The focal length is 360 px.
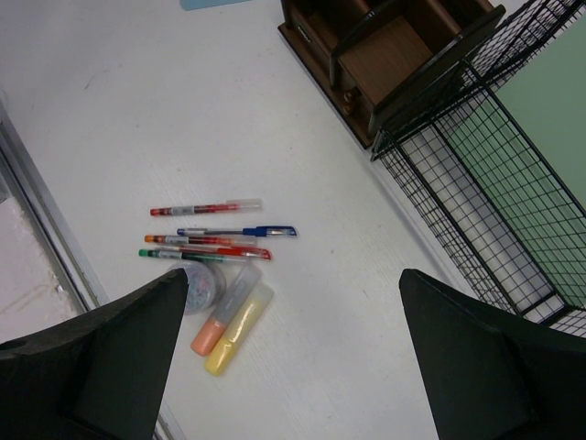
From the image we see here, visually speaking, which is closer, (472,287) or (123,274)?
(472,287)

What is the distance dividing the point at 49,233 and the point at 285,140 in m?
0.330

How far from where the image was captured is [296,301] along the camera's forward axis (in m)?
0.427

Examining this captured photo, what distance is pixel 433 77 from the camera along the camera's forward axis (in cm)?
34.4

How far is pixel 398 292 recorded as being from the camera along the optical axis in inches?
16.44

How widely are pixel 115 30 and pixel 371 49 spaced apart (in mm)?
364

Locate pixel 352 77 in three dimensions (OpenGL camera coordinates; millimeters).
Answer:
(56, 148, -366)

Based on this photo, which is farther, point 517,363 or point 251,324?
point 251,324

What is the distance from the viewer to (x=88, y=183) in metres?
0.471

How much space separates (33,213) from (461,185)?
1.789 ft

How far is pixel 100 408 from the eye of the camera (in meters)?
0.084

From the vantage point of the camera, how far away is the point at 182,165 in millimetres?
461

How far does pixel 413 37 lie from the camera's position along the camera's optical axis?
362 mm

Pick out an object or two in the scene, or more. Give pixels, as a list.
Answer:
- small clear round container [204,285]

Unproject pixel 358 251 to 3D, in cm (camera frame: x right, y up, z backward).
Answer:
(7.2, -3.4, -42.8)

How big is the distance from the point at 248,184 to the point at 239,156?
3.9cm

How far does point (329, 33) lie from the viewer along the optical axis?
443 mm

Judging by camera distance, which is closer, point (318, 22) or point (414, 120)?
point (414, 120)
